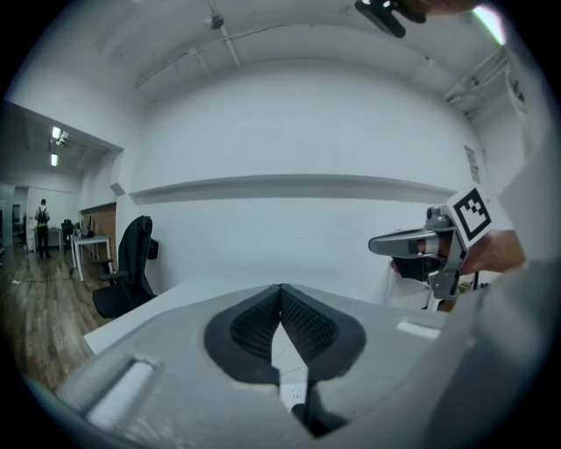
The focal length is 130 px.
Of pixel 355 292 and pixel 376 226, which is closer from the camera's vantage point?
pixel 355 292

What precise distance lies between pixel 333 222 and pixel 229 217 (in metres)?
0.966

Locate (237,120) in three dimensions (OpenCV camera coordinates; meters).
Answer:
(-0.412, -0.982, 1.051)

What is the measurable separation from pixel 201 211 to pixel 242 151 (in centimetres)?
74.9

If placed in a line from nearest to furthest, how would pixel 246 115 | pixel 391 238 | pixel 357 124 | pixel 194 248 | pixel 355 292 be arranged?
pixel 391 238, pixel 355 292, pixel 357 124, pixel 246 115, pixel 194 248

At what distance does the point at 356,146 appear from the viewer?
3.029 ft

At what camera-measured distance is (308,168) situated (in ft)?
3.188

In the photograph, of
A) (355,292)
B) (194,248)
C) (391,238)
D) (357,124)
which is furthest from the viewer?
(194,248)

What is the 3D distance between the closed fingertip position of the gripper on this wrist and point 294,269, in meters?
0.967

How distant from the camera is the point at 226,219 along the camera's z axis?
1229mm

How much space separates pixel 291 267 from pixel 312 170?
83.4 cm

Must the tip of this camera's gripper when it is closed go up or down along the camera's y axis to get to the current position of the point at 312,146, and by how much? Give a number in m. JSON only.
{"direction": "up", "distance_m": 0.667}

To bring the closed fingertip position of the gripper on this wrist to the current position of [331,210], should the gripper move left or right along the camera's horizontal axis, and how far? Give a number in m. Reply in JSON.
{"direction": "right", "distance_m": 0.444}

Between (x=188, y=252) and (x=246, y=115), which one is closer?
(x=246, y=115)

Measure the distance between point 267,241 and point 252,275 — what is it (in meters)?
0.368

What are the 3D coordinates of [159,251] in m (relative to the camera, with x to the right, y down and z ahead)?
(-1.578, 0.375, 1.348)

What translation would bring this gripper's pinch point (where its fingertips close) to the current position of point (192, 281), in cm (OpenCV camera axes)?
(-57.0, 32.3, 60.7)

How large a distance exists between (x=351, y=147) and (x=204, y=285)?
145.7 cm

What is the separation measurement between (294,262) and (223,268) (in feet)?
1.987

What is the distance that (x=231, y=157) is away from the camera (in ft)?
3.453

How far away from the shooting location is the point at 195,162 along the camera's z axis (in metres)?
1.102

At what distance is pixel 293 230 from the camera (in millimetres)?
1149

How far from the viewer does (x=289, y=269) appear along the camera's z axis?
1015 mm

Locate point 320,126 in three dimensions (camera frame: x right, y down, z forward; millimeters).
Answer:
(344, -821, 958)

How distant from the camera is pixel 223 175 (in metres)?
1.061

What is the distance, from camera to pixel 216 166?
107.0 cm

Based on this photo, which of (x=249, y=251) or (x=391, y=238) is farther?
(x=249, y=251)
